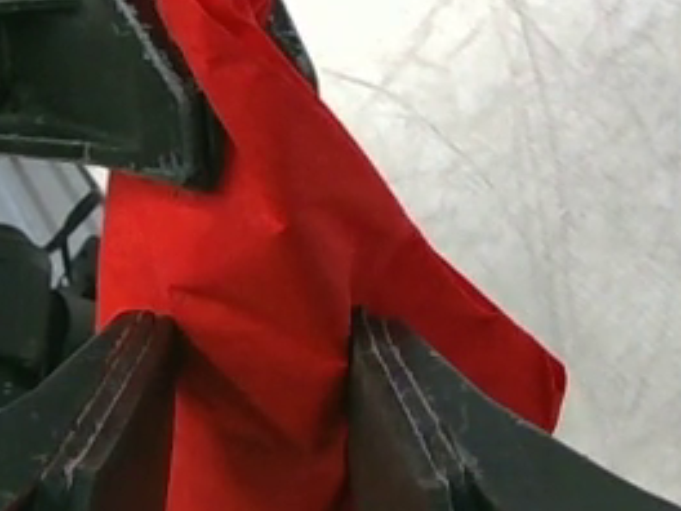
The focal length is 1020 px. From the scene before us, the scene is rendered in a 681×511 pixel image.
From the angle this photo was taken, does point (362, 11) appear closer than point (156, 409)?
No

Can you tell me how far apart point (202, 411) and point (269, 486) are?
1.5 centimetres

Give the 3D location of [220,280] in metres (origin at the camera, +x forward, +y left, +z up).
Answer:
(0.132, 0.016, -0.003)

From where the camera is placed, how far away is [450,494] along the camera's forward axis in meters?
0.083

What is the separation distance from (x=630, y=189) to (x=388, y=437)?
35.4 cm

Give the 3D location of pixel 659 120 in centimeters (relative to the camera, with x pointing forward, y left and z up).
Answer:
(44.0, -13.5, 5.8)

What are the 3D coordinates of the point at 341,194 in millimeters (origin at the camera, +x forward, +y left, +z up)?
(125, 0, 8)

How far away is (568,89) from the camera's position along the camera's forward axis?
0.475 meters

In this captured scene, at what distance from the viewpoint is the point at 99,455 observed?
0.091 metres

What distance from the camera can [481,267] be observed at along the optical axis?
0.479 m

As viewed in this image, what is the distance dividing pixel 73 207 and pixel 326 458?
608mm

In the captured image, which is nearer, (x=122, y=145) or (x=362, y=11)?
(x=122, y=145)

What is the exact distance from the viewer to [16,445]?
0.292 feet

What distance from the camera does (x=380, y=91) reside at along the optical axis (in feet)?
1.819

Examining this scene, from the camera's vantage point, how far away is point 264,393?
138mm

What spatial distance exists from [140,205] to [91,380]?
0.044m

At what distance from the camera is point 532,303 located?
457 millimetres

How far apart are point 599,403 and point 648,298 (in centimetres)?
4.7

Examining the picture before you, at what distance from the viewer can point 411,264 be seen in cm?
13.9

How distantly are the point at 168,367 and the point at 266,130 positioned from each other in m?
0.036
